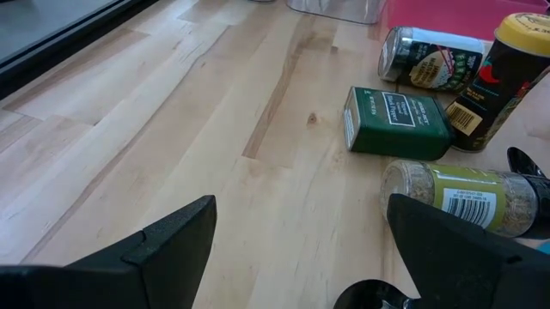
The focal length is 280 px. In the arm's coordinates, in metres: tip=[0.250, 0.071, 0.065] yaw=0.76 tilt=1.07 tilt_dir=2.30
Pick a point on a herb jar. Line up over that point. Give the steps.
Herb jar: pixel (499, 200)
Spot straight below the gripper: (285, 275)
Gap right in the picture ~ 0.132 m
Gap up in the picture ~ 0.036 m
Picture right, in the arm's axes = (cos(yaw), sin(yaw)) = (cos(0.76), sin(0.76)) = (0.725, 0.689)
Picture up, in the arm's axes = (-sin(yaw), cos(yaw)) = (-0.689, 0.725)
Move = gap right * picture right + gap up * picture up = 0.132 * (0.725, 0.689) + 0.036 * (-0.689, 0.725) = (0.071, 0.117) m
Target = tip + move = (0.250, 0.071) + (0.071, 0.117) = (0.321, 0.188) m
Distance to move = sqrt(0.071**2 + 0.117**2) = 0.137 m
Lined up before moving (within 0.02 m)? 0.137 >= 0.02, so no
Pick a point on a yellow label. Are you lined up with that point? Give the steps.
Yellow label: pixel (465, 119)
Spot straight below the gripper: (285, 275)
Gap right in the picture ~ 0.157 m
Gap up in the picture ~ 0.126 m
Picture right, in the arm's axes = (cos(yaw), sin(yaw)) = (cos(0.76), sin(0.76)) = (0.725, 0.689)
Picture up, in the arm's axes = (-sin(yaw), cos(yaw)) = (-0.689, 0.725)
Move = gap right * picture right + gap up * picture up = 0.157 * (0.725, 0.689) + 0.126 * (-0.689, 0.725) = (0.027, 0.200) m
Target = tip + move = (0.250, 0.071) + (0.027, 0.200) = (0.277, 0.271) m
Distance to move = sqrt(0.027**2 + 0.200**2) = 0.202 m
Lined up (within 0.02 m)? 0.202 >= 0.02, so no
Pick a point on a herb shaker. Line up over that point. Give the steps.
Herb shaker: pixel (430, 59)
Spot straight below the gripper: (285, 275)
Gap right in the picture ~ 0.150 m
Gap up in the picture ~ 0.205 m
Picture right, in the arm's axes = (cos(yaw), sin(yaw)) = (cos(0.76), sin(0.76)) = (0.725, 0.689)
Picture up, in the arm's axes = (-sin(yaw), cos(yaw)) = (-0.689, 0.725)
Move = gap right * picture right + gap up * picture up = 0.150 * (0.725, 0.689) + 0.205 * (-0.689, 0.725) = (-0.032, 0.252) m
Target = tip + move = (0.250, 0.071) + (-0.032, 0.252) = (0.218, 0.323) m
Distance to move = sqrt((-0.032)**2 + 0.252**2) = 0.254 m
Lined up before moving (within 0.02 m)? 0.254 >= 0.02, so no
